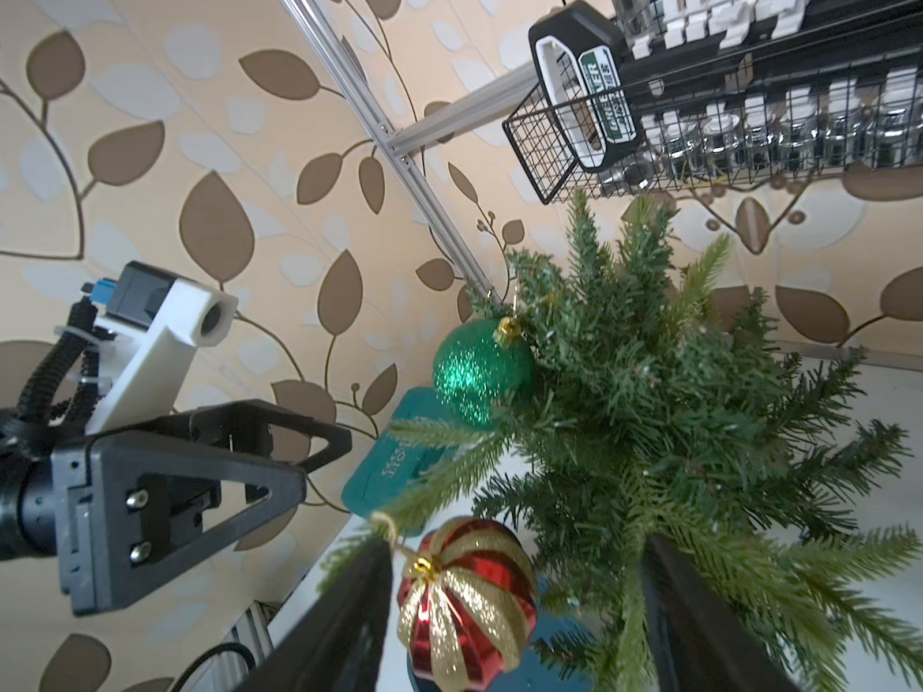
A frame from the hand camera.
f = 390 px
**Could you tell me how far to the left or right the green bauble located at <481, 361> is from the fingers? A rough figure will do.**
Left by 12 millimetres

**Advance the TCP 70 millimetres along its approach direction: would it remain short of the green bauble located at <481, 361>? Write 1 for yes and 0 for no.**
1

